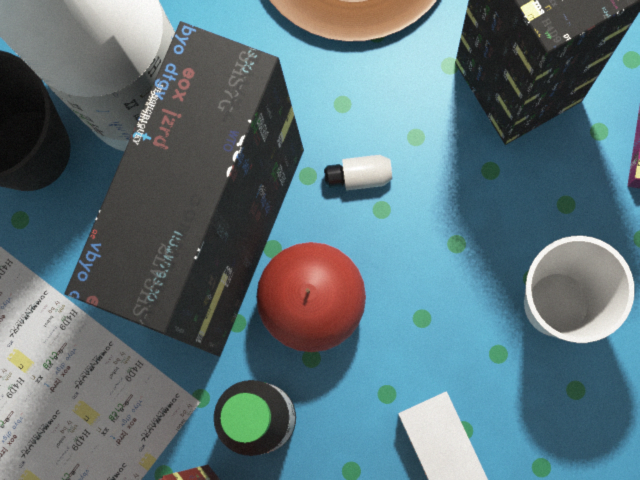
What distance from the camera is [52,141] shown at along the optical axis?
807 mm

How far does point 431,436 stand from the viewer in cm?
81.4

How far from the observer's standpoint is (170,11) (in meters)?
0.897

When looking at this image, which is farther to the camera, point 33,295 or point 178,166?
point 33,295

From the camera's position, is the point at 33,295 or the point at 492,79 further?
the point at 33,295

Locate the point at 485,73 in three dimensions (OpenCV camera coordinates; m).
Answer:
(0.112, -0.112, 0.809)

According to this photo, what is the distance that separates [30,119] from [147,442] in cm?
25.2

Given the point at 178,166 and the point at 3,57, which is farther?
the point at 3,57

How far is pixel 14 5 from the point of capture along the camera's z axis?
62.7 cm

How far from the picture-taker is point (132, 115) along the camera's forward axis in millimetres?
784

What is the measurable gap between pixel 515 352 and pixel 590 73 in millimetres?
203

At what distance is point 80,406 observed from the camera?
0.856 metres

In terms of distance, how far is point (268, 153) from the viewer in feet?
2.408

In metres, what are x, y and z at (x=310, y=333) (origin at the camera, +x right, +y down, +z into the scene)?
(-0.006, 0.062, 0.796)

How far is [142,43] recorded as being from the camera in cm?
69.9

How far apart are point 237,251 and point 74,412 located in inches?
7.68

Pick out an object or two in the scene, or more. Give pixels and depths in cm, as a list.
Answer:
- plug (359,172): 84.9 cm
- box (194,192): 64.3 cm

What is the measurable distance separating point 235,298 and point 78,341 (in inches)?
5.01
